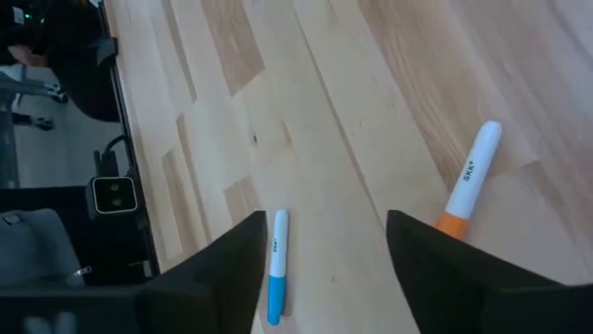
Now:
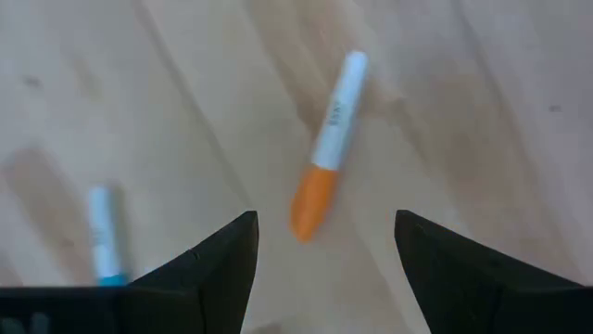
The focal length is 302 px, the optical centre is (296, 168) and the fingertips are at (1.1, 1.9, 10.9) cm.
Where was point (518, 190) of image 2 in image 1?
out of view
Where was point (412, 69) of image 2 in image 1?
[547, 136]
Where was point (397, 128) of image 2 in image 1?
[530, 187]
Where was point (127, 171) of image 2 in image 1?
[301, 201]
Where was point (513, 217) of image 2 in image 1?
out of view
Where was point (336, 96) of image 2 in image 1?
[471, 157]
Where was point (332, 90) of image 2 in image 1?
[467, 152]
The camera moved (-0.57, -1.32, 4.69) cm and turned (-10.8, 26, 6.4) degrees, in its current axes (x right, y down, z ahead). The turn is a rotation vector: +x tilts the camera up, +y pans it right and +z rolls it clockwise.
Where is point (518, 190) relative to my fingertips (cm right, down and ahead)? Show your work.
In image 1: out of view, so can't triangulate
Estimated depth ≈ 12.8 cm
Right of the camera = (x - centre x) × depth / focal length = (518 - 296) × 12.8 / 302 = 9.4 cm
Down from the camera = (y - centre y) × depth / focal length = (190 - 168) × 12.8 / 302 = 0.9 cm
From the fingertips = (right, down, depth) - fingertips = (9.4, 0.9, 12.8) - (1.1, 1.9, 10.9) = (8.3, -1.0, 1.9) cm
Between the fingers? no
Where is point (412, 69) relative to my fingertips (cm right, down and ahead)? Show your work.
In image 1: (547, 136)
Lens distortion: small
With the camera's turn undone = (547, 136) rotated by (10.8, -26, -6.4) degrees = (368, 73)
Parallax in x = 368 - 412 = -44 px
Pixels from centre = 368 - 296 = 72 px
Depth = (focal length × move right - pixels from centre × move ahead) / parallax = (302 × (-0.57) - 72 × 4.69) / (-44) = (-172.14 - 337.68) / (-44) = -509.82 / (-44) = 11.6 cm
Right of the camera = (x - centre x) × depth / focal length = (412 - 296) × 11.6 / 302 = 4.5 cm
Down from the camera = (y - centre y) × depth / focal length = (69 - 168) × 11.6 / 302 = -3.8 cm
From the fingertips = (right, down, depth) - fingertips = (4.5, -3.8, 11.6) - (1.1, 1.9, 10.9) = (3.4, -5.7, 0.7) cm
Between the fingers? no
